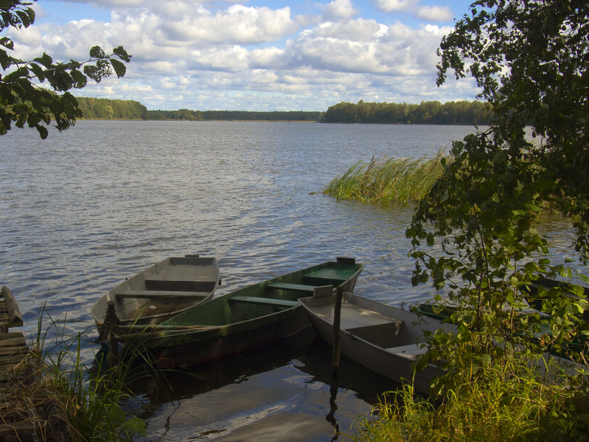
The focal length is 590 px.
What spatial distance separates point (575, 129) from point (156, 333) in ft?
22.2

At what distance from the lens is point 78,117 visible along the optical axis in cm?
408

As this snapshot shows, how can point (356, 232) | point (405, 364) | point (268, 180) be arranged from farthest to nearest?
point (268, 180), point (356, 232), point (405, 364)

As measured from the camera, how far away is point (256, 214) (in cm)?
2681

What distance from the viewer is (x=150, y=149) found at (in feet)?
248

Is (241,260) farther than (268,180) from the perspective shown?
No

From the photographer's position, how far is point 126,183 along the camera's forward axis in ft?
122

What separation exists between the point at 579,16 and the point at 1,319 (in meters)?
9.08

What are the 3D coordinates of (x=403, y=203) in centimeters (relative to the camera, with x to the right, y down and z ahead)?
(508, -84, 2791)

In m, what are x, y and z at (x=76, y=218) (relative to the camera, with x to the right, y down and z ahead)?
(-9.17, -0.12, 24.55)

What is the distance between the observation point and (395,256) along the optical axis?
19042mm

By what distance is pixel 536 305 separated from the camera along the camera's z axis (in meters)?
11.9

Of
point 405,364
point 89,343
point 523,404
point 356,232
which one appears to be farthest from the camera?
point 356,232

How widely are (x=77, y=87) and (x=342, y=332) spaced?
757cm

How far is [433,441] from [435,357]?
2.80 feet

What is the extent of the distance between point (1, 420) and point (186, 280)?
7281 mm

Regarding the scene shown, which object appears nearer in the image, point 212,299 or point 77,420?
point 77,420

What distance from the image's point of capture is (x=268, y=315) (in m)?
11.0

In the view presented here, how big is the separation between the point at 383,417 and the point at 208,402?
10.4ft

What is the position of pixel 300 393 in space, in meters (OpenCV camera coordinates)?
(0.10, 2.86, 9.84)

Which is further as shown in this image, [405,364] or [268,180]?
[268,180]

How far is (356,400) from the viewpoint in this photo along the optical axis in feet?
31.3

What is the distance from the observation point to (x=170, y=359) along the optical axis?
9.81 m
